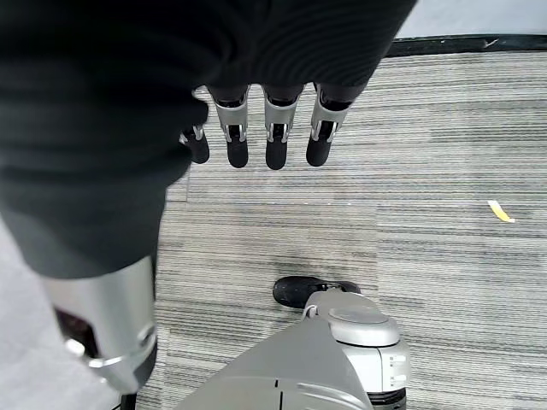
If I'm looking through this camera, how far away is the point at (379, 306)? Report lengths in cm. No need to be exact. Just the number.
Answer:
60
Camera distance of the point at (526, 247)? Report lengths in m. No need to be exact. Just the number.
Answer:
0.57
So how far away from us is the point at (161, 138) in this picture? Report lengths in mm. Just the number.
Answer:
62
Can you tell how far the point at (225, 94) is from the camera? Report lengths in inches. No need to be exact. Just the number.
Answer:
5
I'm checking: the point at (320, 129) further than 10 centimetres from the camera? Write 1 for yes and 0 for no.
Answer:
1
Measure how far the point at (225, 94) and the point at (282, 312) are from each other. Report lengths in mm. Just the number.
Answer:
594
